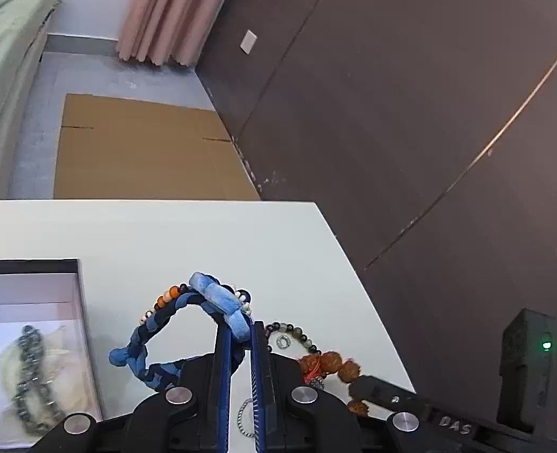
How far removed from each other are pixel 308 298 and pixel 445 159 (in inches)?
20.33

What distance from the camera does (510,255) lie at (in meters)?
0.535

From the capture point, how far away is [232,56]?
4.469ft

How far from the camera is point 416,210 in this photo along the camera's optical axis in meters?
0.719

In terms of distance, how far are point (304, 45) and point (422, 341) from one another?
96.4cm

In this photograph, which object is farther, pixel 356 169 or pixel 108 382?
pixel 356 169

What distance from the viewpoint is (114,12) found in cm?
122.8

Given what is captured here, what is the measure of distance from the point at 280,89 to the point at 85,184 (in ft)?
2.392

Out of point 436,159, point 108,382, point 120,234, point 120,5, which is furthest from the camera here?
point 120,5

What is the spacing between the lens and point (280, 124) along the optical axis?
43.56 inches

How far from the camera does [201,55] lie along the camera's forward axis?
63.35 inches

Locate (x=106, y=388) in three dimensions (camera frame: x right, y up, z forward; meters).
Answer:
(-0.120, -0.114, 0.188)

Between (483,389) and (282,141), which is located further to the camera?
(282,141)

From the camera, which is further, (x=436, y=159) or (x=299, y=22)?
(x=299, y=22)

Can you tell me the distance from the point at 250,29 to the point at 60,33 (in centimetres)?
96.1

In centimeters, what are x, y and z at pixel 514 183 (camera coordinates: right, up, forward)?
(47.7, 9.4, 53.0)

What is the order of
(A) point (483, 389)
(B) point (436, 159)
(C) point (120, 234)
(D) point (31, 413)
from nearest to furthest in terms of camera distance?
(D) point (31, 413), (C) point (120, 234), (A) point (483, 389), (B) point (436, 159)

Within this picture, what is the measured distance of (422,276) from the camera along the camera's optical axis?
701mm

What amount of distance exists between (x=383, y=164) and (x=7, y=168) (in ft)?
2.943

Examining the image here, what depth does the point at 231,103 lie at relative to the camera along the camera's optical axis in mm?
1361

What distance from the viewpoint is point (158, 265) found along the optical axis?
0.918ft

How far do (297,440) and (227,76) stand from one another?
60.38 inches

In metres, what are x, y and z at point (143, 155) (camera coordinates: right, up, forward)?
(-0.454, 0.249, 1.036)
